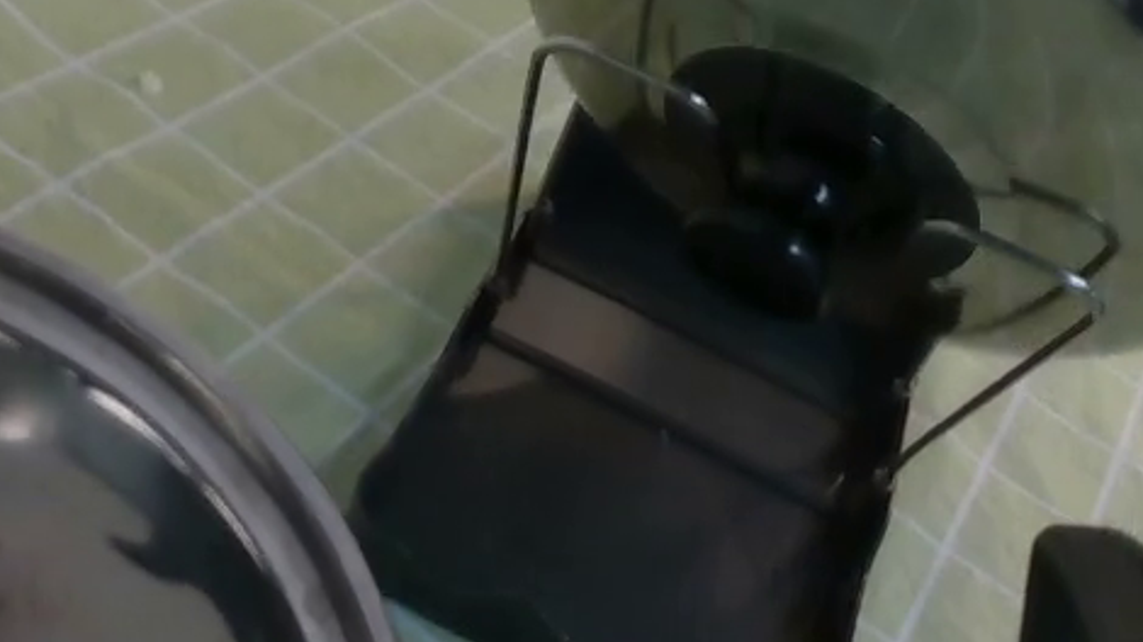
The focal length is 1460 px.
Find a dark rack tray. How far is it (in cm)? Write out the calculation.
Position in the image: (626, 487)
Edges: (452, 335), (864, 575)
Size in the image = sqrt((864 - 452)^2 + (575 - 335)^2) = 477 px
True size: about 15.3 cm
Depth = focal length * true size / size in the image = 1460 * 15.3 / 477 = 46.8 cm
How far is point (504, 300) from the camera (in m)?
0.505
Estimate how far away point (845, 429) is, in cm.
50.8
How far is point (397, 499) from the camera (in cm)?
42.5
